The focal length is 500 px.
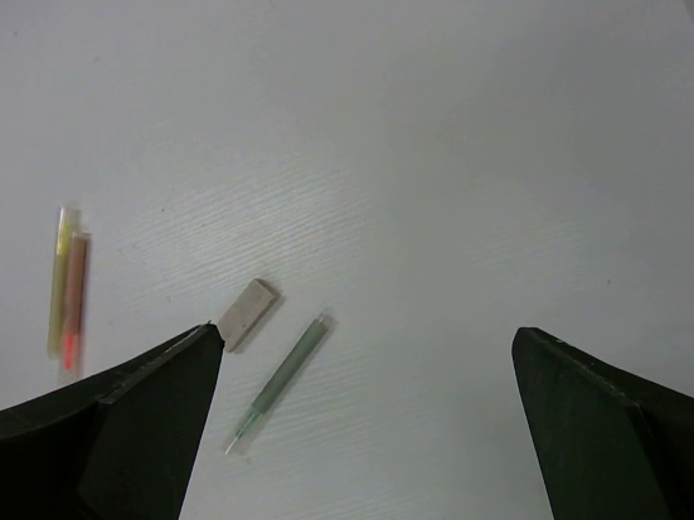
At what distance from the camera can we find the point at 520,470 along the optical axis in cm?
30.7

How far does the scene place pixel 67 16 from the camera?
414mm

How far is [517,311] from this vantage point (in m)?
0.315

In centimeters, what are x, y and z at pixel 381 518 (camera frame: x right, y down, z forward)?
(2.3, 17.1, 32.4)

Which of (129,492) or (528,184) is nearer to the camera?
(129,492)

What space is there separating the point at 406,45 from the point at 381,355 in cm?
21.5

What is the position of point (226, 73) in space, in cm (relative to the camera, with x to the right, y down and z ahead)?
(-9.1, -14.0, 37.7)

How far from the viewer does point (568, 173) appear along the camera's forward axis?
31.5 cm

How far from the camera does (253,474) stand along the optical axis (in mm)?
346

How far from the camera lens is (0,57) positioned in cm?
42.7

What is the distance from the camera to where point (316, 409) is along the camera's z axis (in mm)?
340

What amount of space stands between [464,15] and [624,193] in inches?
6.31

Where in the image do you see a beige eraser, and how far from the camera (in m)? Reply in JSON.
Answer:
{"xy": [248, 311], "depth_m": 0.348}

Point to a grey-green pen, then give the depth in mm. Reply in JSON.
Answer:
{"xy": [278, 384], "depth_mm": 342}

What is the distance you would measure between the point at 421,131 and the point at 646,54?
0.493 ft

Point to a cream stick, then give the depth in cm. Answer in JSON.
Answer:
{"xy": [61, 277], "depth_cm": 38.9}

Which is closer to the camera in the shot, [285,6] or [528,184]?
[528,184]

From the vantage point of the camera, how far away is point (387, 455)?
327 millimetres

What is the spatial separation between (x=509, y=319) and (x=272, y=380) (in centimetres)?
16.5

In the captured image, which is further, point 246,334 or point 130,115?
point 130,115
